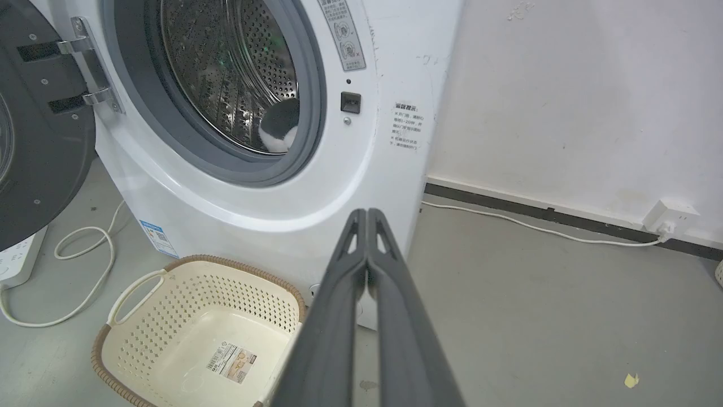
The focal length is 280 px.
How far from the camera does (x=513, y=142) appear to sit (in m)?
0.779

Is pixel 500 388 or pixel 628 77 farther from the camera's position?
pixel 628 77

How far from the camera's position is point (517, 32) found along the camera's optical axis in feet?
2.084

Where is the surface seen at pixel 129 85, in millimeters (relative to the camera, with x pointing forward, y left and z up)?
(409, 350, 175)

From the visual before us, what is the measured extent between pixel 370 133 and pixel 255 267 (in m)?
0.400

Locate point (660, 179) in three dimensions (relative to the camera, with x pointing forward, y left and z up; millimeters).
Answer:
(703, -810, 54)

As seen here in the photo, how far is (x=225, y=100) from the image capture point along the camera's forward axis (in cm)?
57.6

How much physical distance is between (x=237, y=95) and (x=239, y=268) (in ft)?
1.216

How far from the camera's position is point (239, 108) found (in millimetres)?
597

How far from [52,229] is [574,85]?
58.58 inches

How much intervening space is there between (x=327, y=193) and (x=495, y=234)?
638mm

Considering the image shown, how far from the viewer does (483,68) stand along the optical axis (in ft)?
2.297

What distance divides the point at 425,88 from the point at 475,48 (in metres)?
0.554

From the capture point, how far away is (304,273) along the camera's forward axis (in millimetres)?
517

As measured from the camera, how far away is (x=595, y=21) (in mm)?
576

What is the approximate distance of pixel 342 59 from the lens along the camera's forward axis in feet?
0.939

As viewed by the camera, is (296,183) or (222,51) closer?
(296,183)

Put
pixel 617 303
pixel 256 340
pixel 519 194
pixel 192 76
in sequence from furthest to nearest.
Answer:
pixel 519 194 → pixel 617 303 → pixel 256 340 → pixel 192 76

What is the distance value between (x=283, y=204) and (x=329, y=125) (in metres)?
0.176

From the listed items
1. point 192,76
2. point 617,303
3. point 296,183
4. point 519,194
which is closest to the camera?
point 296,183

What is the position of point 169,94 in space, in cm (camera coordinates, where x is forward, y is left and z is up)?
(46.8, 32.8, 18.2)

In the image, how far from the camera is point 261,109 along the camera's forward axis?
2.104 ft

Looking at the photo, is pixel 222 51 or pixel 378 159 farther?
pixel 222 51
